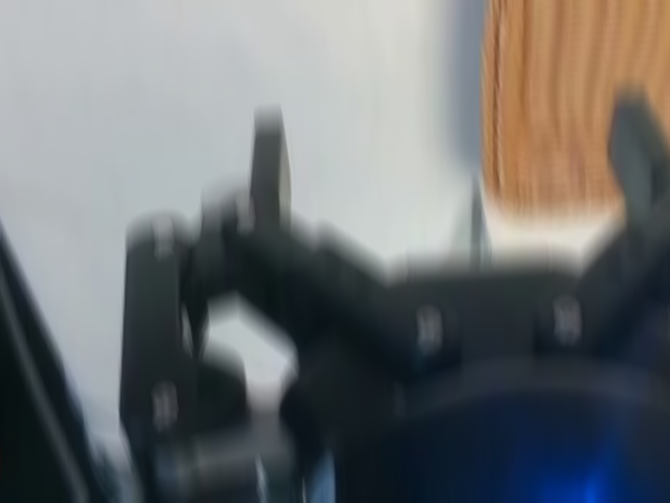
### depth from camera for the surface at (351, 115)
65.9 centimetres

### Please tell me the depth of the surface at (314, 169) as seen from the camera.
69.5 centimetres

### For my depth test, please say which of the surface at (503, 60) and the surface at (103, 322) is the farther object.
the surface at (103, 322)

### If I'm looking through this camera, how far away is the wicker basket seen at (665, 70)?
61.0 centimetres

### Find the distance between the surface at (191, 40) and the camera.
61.4 centimetres

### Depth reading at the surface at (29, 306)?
83.9 centimetres

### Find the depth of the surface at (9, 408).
135.6 centimetres

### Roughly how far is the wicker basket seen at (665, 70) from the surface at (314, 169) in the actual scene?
25.5 centimetres

